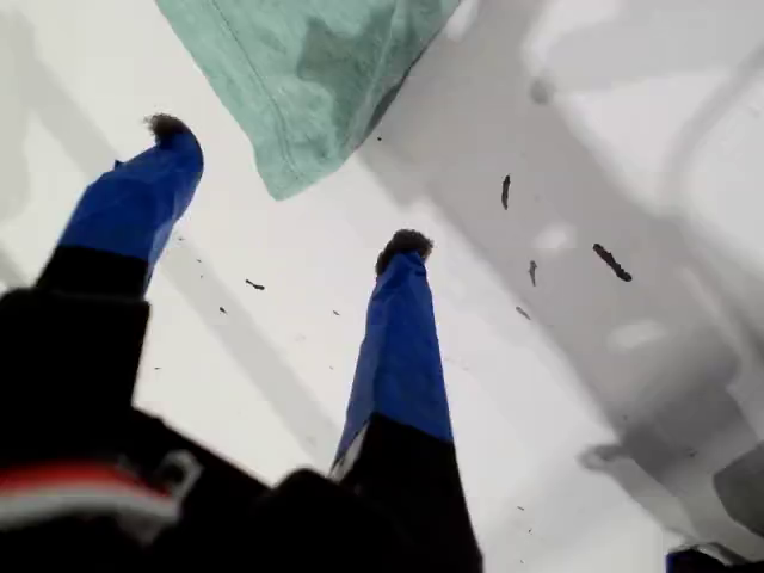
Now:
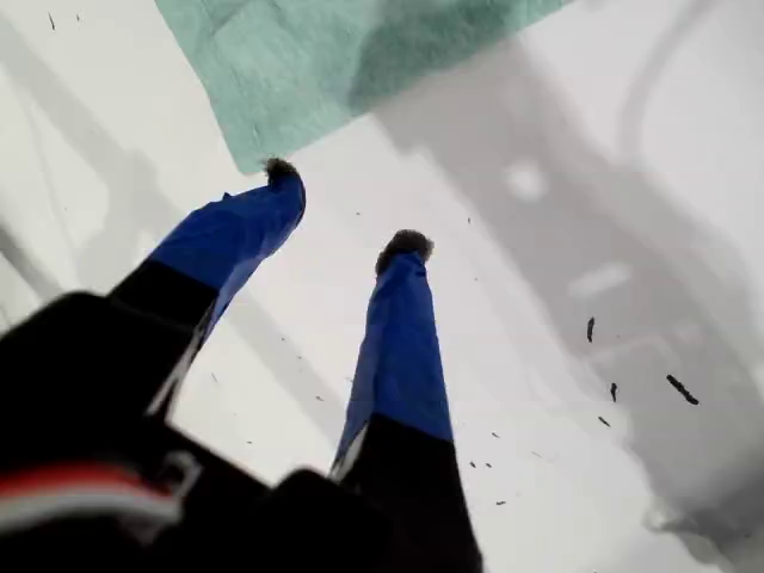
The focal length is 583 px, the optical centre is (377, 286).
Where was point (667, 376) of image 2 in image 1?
[594, 245]
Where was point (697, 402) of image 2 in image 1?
[630, 279]
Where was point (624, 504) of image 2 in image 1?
[548, 419]
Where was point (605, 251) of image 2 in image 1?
[519, 75]
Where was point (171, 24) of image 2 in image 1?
out of view
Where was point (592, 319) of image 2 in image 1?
[508, 177]
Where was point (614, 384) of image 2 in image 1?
[533, 263]
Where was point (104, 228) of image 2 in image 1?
out of view
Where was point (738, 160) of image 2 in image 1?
out of view
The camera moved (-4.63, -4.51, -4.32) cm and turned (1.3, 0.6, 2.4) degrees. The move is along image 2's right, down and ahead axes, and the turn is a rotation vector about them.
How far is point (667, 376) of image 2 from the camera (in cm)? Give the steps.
Match in image 1: (594, 245)
Lens distortion: small
With the camera's turn undone = (594, 245) rotated by (-1.3, -0.6, -2.4) degrees = (585, 250)
Parallax in y = 250 − 376 = -126 px
Pixels from centre = 250 − 286 = -36 px
Depth = (focal length × move down − pixels from centre × move ahead) / parallax = (583 × (-4.51) − (-36) × (-4.32)) / (-126) = (-2629.33 − 155.52) / (-126) = -2784.85 / (-126) = 22.1 cm
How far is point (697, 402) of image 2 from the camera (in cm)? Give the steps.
Match in image 1: (630, 279)
Lens distortion: small
With the camera's turn undone = (630, 279) rotated by (-1.3, -0.6, -2.4) degrees = (622, 282)
Parallax in y = 282 − 402 = -120 px
Pixels from centre = 282 − 286 = -4 px
Depth = (focal length × move down − pixels from centre × move ahead) / parallax = (583 × (-4.51) − (-4) × (-4.32)) / (-120) = (-2629.33 − 17.28) / (-120) = -2646.61 / (-120) = 22.1 cm
